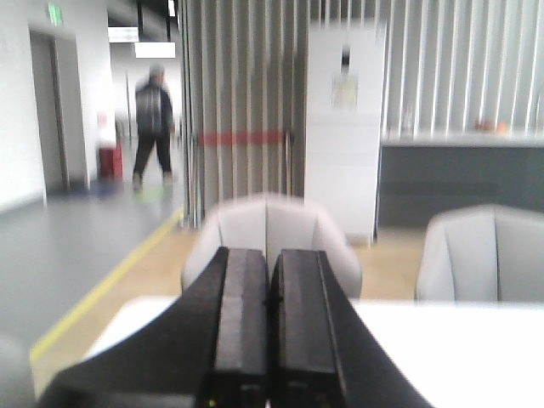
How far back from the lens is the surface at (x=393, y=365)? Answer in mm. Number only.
72
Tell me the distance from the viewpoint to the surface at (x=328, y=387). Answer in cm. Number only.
7.0
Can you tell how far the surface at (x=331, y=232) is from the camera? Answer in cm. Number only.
119.8
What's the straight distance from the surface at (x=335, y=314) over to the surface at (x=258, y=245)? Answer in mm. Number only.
1158
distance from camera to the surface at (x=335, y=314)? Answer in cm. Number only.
8.6
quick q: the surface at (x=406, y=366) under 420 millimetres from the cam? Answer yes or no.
No
